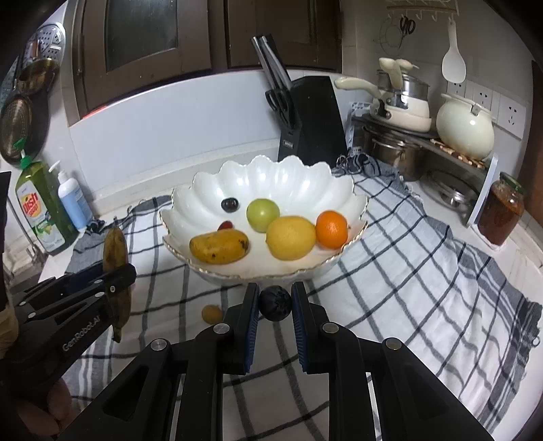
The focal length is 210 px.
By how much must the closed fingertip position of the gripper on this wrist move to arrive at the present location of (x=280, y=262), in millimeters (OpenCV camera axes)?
(6, 1, 138)

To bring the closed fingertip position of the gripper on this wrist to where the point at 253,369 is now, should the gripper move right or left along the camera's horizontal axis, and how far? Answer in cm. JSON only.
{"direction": "left", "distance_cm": 2.1}

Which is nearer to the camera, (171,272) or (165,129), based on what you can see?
(171,272)

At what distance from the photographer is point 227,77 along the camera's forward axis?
36.7 cm

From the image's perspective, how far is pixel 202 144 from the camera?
447 millimetres

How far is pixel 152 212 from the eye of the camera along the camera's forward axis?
15.18 inches

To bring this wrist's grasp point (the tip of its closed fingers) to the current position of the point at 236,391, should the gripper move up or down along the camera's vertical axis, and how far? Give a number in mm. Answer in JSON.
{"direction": "down", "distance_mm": 113}

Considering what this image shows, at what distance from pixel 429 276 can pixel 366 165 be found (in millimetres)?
310

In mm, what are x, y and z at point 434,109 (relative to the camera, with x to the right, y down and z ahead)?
(465, -359, 391)

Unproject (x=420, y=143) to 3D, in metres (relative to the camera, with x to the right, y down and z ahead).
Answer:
(0.319, -0.196, 0.344)

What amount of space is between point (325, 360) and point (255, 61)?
60.5 cm

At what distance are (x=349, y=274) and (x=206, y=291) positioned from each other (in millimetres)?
183

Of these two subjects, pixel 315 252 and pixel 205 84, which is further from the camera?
pixel 205 84

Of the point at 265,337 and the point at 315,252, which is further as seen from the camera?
the point at 315,252

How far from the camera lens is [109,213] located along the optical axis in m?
0.406

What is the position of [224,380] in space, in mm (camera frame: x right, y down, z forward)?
(-48, 143, 162)

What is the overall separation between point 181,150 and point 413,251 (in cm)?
51.8

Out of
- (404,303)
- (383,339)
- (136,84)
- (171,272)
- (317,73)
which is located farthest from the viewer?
(317,73)

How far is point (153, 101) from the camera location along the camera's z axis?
332mm

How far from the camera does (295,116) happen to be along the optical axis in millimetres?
387

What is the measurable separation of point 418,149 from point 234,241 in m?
0.473

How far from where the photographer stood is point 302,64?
455mm

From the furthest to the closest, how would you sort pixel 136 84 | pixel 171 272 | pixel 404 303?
pixel 136 84, pixel 171 272, pixel 404 303

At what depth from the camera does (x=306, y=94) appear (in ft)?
1.142

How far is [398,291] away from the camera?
0.228m

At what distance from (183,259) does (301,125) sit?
345 millimetres

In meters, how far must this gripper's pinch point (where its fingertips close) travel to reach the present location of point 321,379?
0.116
